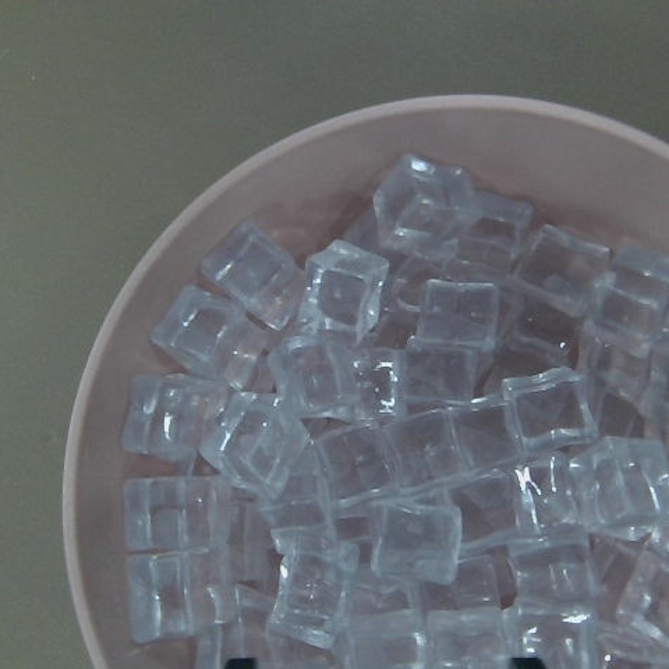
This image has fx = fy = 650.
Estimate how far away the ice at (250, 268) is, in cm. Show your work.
Actual span ≈ 3.0 cm
Edges: (220, 241), (296, 308)
Span in pixels = √((296 - 220)² + (308 - 241)²) = 101 px
Depth = focal length × actual span / span in pixels = 650 × 3.0 / 101 = 19.3 cm
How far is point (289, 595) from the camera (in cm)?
19.5
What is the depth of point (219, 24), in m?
0.279
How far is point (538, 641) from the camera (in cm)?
18.9
